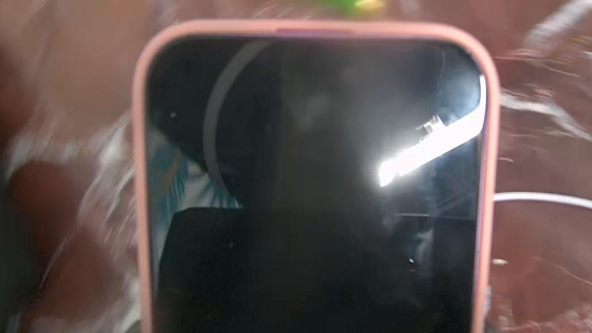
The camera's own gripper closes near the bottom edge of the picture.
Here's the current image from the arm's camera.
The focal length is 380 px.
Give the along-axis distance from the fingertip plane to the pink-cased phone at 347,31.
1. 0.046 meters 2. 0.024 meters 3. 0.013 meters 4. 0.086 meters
3
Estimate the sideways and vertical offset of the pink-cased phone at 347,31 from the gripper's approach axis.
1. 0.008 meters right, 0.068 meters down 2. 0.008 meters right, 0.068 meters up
2
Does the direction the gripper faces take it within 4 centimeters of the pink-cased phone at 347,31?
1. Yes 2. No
2
